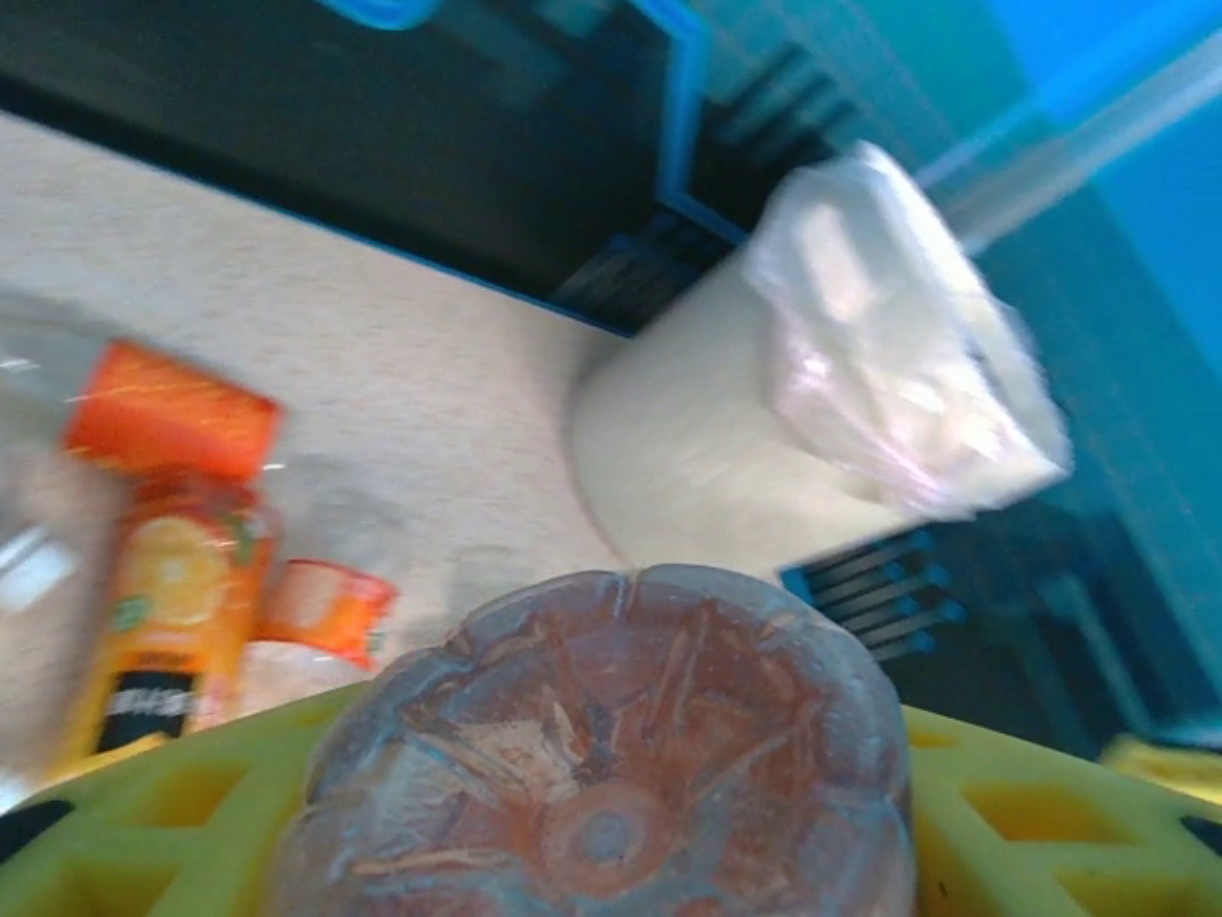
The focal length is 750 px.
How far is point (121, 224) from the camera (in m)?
0.410
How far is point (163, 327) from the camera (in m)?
0.402
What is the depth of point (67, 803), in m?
0.063
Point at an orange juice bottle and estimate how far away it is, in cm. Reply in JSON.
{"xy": [197, 535], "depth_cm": 30.6}
